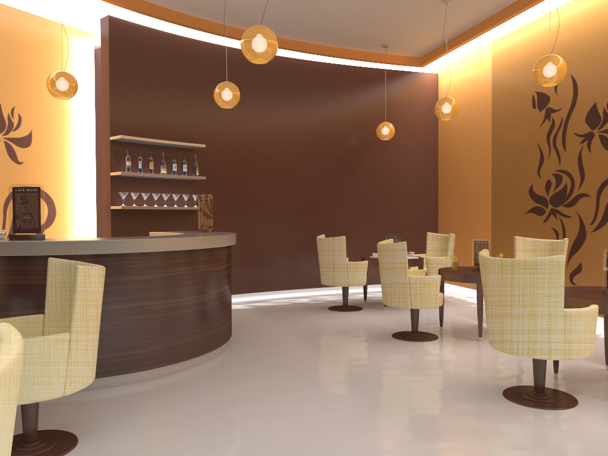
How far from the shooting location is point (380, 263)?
215 inches

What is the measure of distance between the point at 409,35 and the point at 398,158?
209 cm

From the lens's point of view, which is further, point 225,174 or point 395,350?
point 225,174

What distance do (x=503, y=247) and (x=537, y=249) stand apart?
4.60 feet

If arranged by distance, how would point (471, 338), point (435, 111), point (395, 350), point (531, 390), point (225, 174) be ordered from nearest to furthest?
1. point (531, 390)
2. point (395, 350)
3. point (471, 338)
4. point (435, 111)
5. point (225, 174)

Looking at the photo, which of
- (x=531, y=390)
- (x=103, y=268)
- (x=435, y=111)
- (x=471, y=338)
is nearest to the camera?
(x=103, y=268)

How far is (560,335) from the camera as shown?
3.29 m

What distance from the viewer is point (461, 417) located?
3.30 metres

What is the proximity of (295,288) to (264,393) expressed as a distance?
15.5 ft

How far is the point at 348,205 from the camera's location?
8843 millimetres

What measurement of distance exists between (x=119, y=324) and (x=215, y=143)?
14.0 feet

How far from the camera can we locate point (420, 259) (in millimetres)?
7230

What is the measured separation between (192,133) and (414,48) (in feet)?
12.8

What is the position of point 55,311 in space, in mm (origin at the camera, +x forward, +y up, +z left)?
(3182, -504, 1502)

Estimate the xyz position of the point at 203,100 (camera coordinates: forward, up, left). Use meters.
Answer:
(7.58, 1.83, 1.45)

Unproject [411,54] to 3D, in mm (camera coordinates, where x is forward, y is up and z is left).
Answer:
(8905, 2927, -1812)

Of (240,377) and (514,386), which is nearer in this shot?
(514,386)

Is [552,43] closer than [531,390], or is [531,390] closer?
[531,390]

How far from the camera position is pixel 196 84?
7.51m

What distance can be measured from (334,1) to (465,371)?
480 cm

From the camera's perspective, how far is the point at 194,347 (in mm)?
4388

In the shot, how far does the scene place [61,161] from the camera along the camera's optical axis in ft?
22.6

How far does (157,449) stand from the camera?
2855 millimetres
